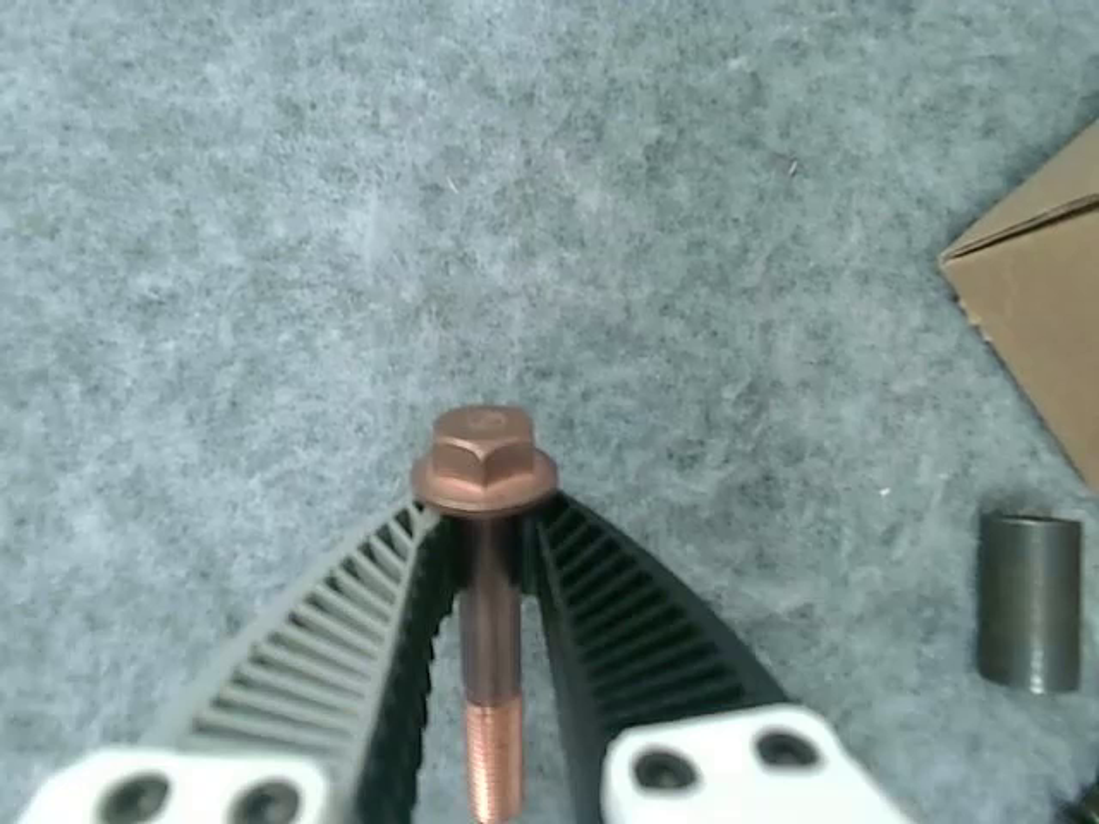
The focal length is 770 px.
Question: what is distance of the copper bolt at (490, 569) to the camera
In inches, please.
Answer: About 4.6in

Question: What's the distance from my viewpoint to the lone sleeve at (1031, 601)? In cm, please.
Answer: About 15.9cm

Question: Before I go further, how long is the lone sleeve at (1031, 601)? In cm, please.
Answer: About 3.5cm

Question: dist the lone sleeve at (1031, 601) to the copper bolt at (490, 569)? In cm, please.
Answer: About 11.6cm

